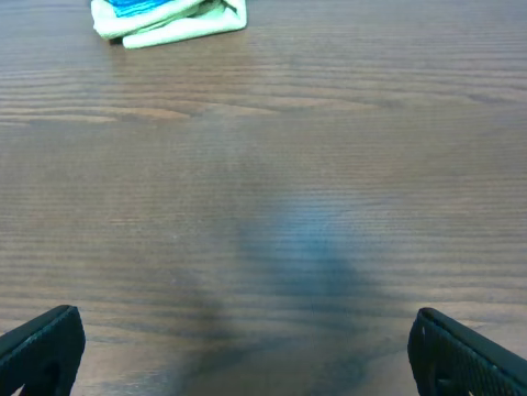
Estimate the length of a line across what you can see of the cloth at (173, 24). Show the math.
Actual span ≈ 15.1 cm
Opposite edges: (94, 24), (246, 24)
Span in the image = 246 − 94 = 152 px
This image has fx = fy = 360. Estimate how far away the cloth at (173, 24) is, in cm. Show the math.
Depth = focal length × actual span / span in the image = 360 × 15.1 / 152 = 35.8 cm
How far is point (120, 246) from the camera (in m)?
0.232
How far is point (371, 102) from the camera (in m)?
0.305
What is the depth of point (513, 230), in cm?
22.8
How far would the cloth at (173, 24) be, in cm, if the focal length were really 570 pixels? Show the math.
Depth = focal length × actual span / span in the image = 570 × 15.1 / 152 = 56.6 cm
